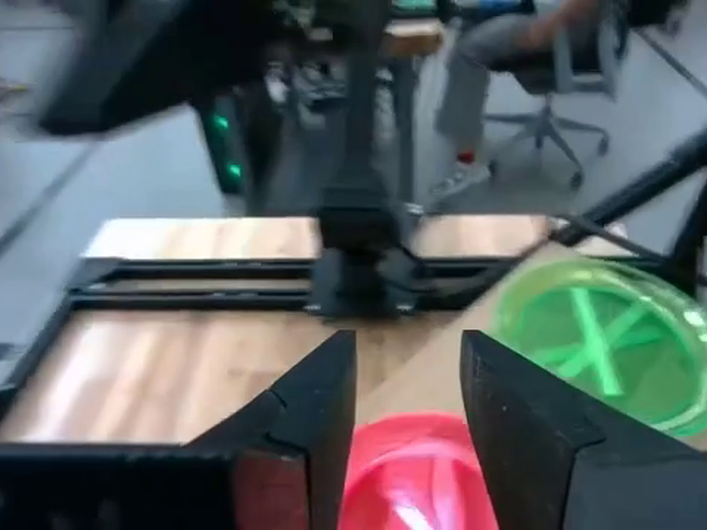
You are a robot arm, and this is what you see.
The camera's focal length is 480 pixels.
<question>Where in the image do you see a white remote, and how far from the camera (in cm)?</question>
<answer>This photo doesn't show any white remote.</answer>
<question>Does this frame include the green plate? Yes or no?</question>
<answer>yes</answer>
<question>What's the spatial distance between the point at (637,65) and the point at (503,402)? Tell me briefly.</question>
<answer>Straight line: 379.9 cm.</answer>
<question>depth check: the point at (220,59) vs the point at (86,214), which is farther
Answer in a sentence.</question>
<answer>It would be the point at (86,214).</answer>
